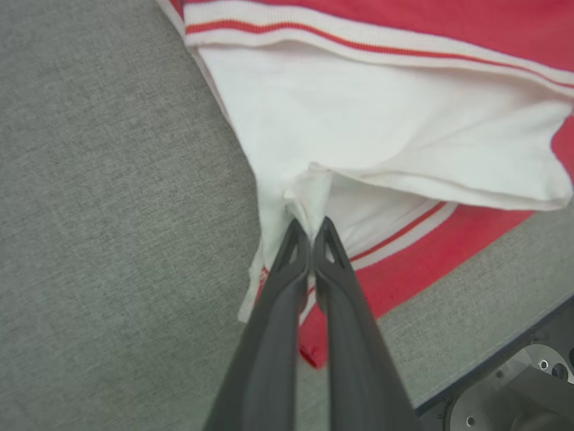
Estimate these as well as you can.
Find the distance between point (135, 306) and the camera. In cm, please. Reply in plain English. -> Roughly 12.4 centimetres.
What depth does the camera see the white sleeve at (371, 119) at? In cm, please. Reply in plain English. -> That's 12.0 centimetres.
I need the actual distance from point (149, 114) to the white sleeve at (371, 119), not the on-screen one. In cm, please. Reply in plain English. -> Roughly 9.5 centimetres.
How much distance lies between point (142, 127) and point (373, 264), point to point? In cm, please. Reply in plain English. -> approx 11.8 centimetres
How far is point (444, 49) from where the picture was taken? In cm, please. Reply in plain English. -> I'd say 12.0 centimetres.
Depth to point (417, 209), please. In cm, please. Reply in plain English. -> Roughly 12.6 centimetres from the viewpoint.
